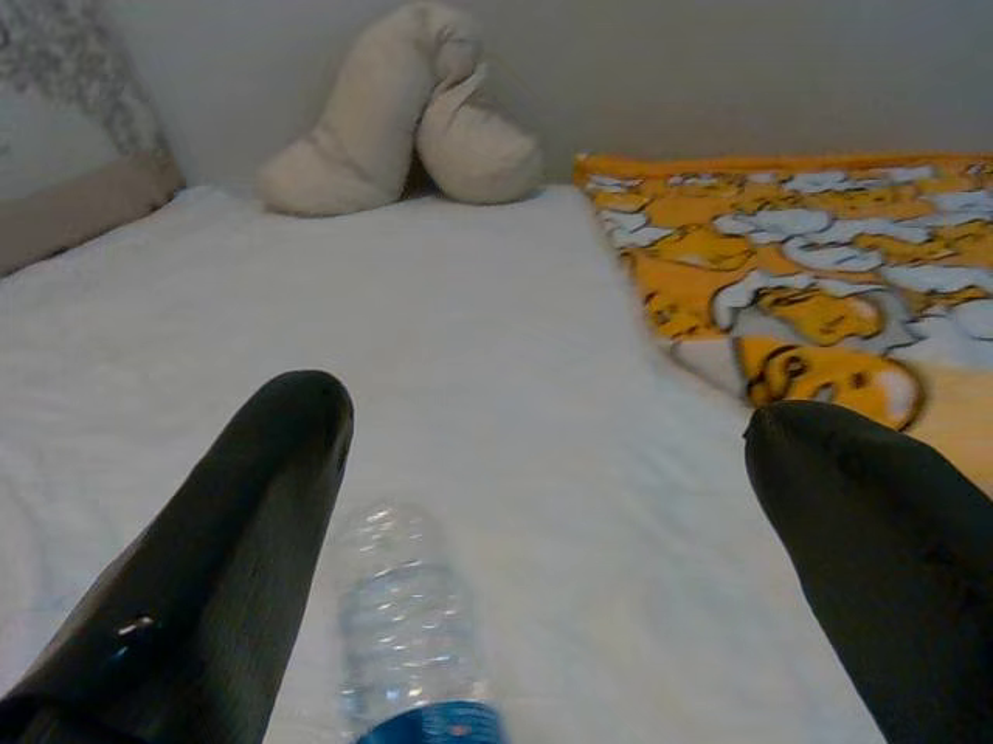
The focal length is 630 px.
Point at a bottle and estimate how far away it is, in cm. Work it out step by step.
Pixel: (391, 647)
Opposite edges: (342, 647), (472, 615)
Size in pixels = √((472 − 342)² + (647 − 615)²) = 134 px
Physical size ≈ 6.2 cm
Distance from the camera = focal length × physical size / size in pixels = 630 × 6.2 / 134 = 29.1 cm
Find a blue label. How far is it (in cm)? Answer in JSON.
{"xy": [446, 721], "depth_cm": 20.9}
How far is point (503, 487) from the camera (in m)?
0.393
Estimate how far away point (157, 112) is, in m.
1.154
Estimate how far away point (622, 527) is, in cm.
35.7
